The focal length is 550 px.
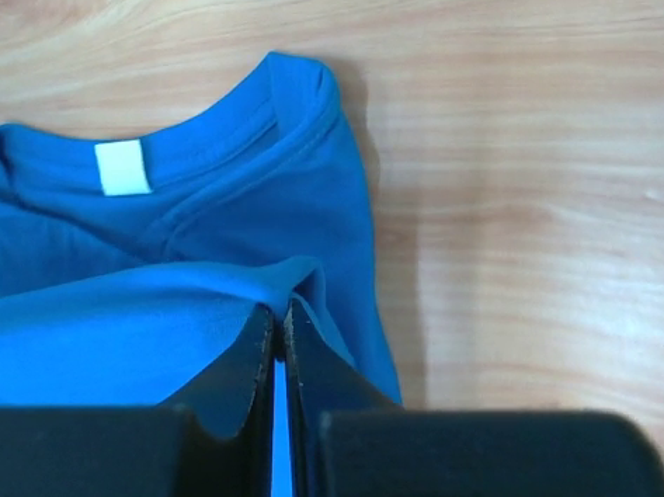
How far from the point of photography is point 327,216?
8.09 inches

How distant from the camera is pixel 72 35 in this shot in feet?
0.758

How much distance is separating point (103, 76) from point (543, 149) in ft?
0.597

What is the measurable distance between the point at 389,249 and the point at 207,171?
0.080 meters

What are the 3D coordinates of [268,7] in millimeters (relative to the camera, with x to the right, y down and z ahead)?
(-24, -91, 202)

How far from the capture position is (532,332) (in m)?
0.200

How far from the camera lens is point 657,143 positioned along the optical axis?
0.575ft

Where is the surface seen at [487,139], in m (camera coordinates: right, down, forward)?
(0.053, -0.037, 0.190)

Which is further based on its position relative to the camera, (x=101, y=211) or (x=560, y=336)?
(x=101, y=211)

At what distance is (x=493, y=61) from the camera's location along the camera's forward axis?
0.603 feet

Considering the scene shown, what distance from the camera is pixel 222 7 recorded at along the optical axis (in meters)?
0.207

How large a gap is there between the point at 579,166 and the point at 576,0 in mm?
51

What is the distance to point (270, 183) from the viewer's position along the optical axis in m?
0.209

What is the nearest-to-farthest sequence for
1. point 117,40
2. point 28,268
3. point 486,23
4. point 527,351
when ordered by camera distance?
point 486,23, point 527,351, point 117,40, point 28,268

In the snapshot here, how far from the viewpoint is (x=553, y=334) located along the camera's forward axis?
198mm

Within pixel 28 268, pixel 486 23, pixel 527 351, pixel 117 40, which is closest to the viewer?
pixel 486 23

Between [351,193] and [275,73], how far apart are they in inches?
2.09

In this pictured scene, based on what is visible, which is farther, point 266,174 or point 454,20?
point 266,174

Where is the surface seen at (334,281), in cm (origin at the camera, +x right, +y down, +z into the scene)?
(0.1, 1.2, 20.7)

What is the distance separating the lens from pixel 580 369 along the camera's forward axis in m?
0.198

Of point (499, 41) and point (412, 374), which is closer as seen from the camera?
point (499, 41)

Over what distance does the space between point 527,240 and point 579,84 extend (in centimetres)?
5.3

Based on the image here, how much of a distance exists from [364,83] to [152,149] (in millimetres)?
95
